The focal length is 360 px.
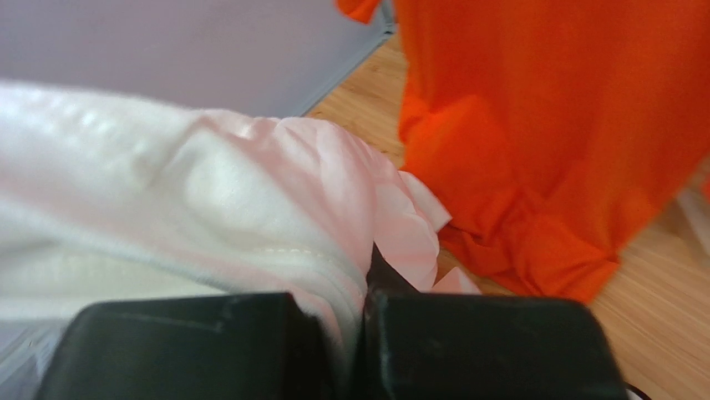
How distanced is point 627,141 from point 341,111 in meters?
0.43

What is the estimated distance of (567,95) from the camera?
26.2 centimetres

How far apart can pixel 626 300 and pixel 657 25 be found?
0.27 meters

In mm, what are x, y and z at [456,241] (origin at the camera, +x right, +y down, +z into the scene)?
(121, 49, 408)

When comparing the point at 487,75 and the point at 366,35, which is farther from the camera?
the point at 366,35

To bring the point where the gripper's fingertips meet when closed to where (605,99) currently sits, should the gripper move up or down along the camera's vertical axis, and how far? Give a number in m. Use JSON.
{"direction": "up", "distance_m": 0.079}

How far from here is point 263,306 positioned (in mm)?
35

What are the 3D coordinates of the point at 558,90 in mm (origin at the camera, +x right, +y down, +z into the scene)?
(156, -81, 265)

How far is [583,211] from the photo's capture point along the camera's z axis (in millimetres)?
312

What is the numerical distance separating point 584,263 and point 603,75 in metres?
0.19

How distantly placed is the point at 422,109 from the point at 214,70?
0.33m

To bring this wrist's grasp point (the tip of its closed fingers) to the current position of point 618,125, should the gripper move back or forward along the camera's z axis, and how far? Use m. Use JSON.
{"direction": "forward", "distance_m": 0.074}

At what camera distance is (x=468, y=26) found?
30.9cm

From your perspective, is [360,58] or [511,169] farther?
[360,58]

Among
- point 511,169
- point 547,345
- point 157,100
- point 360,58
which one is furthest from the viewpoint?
point 360,58

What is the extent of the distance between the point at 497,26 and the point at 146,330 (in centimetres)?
31.2

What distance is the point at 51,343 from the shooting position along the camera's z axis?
1.872 feet

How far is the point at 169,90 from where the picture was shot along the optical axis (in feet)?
1.76

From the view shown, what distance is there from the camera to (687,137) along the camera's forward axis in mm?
214

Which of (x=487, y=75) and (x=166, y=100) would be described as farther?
(x=166, y=100)

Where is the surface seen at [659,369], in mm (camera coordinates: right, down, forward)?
(262, 144, 301)

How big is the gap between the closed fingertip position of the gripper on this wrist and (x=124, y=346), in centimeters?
11.9

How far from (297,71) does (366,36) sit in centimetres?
16.0

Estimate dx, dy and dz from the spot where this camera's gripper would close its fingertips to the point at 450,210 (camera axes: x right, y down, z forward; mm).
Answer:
(116, -4, 263)

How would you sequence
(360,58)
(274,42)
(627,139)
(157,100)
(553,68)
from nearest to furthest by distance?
1. (627,139)
2. (553,68)
3. (157,100)
4. (274,42)
5. (360,58)

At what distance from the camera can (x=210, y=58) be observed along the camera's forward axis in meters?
0.55

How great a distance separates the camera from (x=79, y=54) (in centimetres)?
45.1
